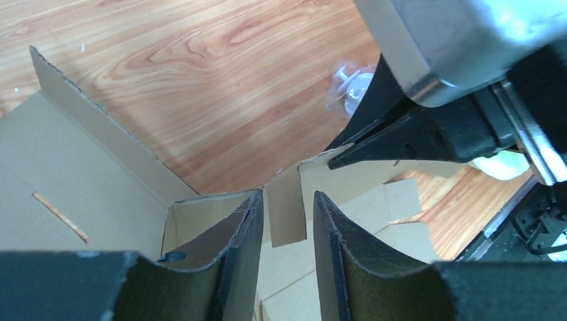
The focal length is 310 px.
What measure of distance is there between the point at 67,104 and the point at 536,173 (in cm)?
31.8

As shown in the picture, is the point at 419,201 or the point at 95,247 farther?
the point at 419,201

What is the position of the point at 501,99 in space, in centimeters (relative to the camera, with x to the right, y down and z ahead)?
(6.5, -1.8, 8.9)

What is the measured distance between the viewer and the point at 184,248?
3.21 inches

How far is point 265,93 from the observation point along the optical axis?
33.6cm

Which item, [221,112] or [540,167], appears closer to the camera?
[540,167]

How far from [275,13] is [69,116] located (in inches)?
9.35

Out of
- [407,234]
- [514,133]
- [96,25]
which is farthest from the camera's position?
[407,234]

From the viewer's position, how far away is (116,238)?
26.7cm

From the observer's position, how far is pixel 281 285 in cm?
30.1

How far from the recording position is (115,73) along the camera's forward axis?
0.293 m

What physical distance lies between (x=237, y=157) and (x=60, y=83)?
159 mm

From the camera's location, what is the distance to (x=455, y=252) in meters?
0.374

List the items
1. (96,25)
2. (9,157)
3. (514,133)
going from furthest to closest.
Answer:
(96,25), (9,157), (514,133)

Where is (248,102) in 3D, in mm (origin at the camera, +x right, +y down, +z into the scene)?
(-37, -61, 328)

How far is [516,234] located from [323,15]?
38.7 centimetres

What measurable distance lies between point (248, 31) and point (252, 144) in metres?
0.129

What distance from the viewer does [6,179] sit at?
0.252 meters

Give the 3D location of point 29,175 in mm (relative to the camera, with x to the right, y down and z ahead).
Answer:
(-210, 12, 257)

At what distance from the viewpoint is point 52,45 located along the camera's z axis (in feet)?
0.922

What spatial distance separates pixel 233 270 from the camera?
0.226ft

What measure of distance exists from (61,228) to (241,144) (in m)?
0.171

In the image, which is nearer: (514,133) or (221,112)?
(514,133)
